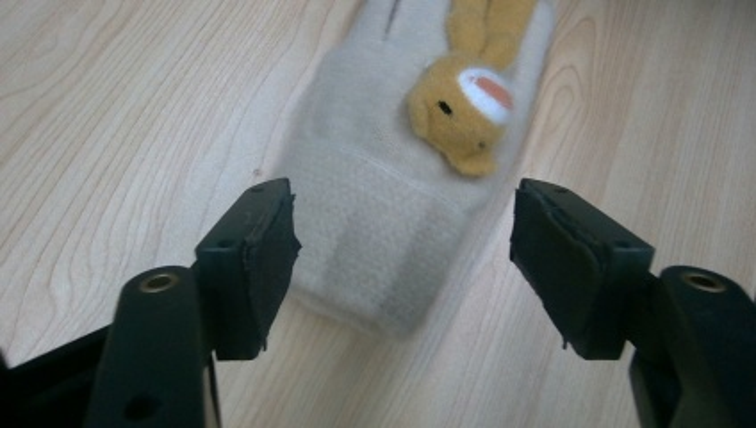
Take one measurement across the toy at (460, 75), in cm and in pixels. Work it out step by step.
Real span: about 3.0 cm
Edge pixels: (430, 67), (509, 90)
Span in pixels = sqrt((509 - 430)^2 + (90 - 67)^2) = 82 px
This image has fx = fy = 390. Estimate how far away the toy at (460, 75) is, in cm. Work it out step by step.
Distance = focal length * real span / span in pixels = 390 * 3.0 / 82 = 14.3 cm
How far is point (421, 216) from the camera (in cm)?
15.1
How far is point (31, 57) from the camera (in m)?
0.18
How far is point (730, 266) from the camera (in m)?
0.18
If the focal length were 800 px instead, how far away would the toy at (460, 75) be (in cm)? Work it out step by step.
Distance = focal length * real span / span in pixels = 800 * 3.0 / 82 = 29.3 cm
